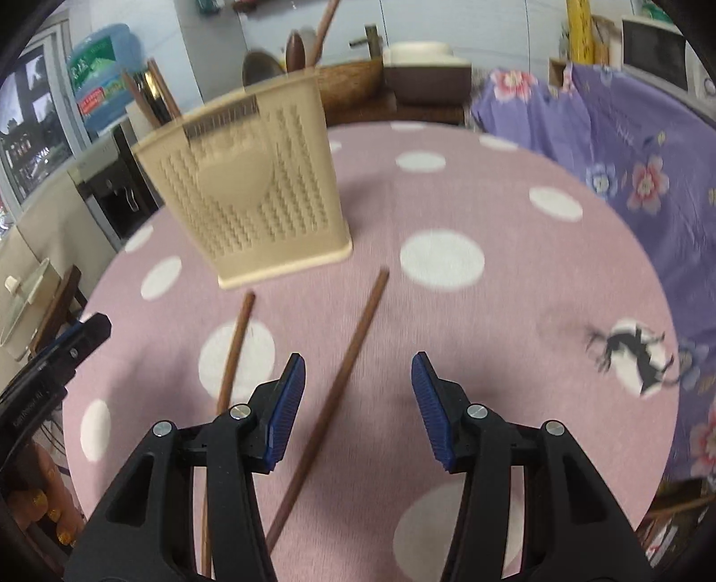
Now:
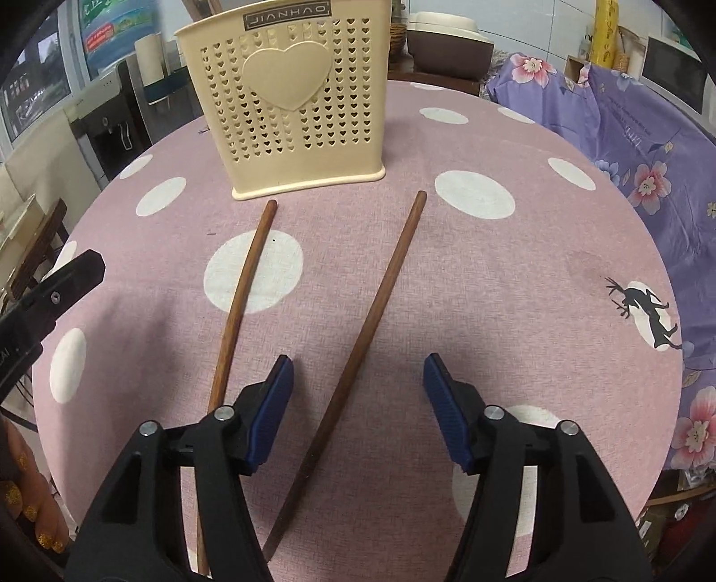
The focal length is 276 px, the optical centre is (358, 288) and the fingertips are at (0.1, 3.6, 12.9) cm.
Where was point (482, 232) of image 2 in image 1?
[443, 305]
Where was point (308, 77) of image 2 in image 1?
[255, 176]
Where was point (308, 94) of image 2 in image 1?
[260, 190]
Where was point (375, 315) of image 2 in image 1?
[331, 402]
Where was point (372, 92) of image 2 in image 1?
[319, 176]
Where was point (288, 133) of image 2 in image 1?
[252, 226]
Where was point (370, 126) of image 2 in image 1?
[325, 208]
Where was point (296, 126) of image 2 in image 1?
[257, 219]
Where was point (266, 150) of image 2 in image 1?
[237, 243]
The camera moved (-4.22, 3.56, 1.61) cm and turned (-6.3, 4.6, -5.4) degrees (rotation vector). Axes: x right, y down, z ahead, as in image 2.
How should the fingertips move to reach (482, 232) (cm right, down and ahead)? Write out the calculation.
Same point in image 1: (443, 305)
Lens distortion: too large to triangulate
Estimated depth ~ 17.7 cm
Right of the camera ~ 8.7 cm
Down from the camera ~ -4.0 cm
Offset = (right, down, depth) - fingertips = (8.7, -4.0, 17.7) - (0.1, 3.6, 12.9) = (8.6, -7.6, 4.8) cm
If I closed now, would that point be between the fingertips? no
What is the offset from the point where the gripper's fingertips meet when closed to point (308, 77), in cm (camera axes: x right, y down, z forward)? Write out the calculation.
Same point in image 1: (255, 176)
Lens distortion: large, but it mostly cancels out here
With the camera's turn undone = (255, 176) rotated by (6.3, -4.6, 5.4) degrees = (236, 123)
Shift in x = 236 - 308 = -72 px
Pixels from centre = 236 - 358 = -122 px
Depth = (focal length * move right - pixels from centre * move ahead) / shift = (276 * (-4.22) - (-122) * 1.61) / (-72) = (-1164.72 - (-196.42)) / (-72) = -968.3 / (-72) = 13.4 cm
Right of the camera ~ -3.2 cm
Down from the camera ~ -13.3 cm
Offset = (right, down, depth) - fingertips = (-3.2, -13.3, 13.4) - (0.1, 3.6, 12.9) = (-3.3, -16.9, 0.5) cm
If I closed now, would that point be between the fingertips? no
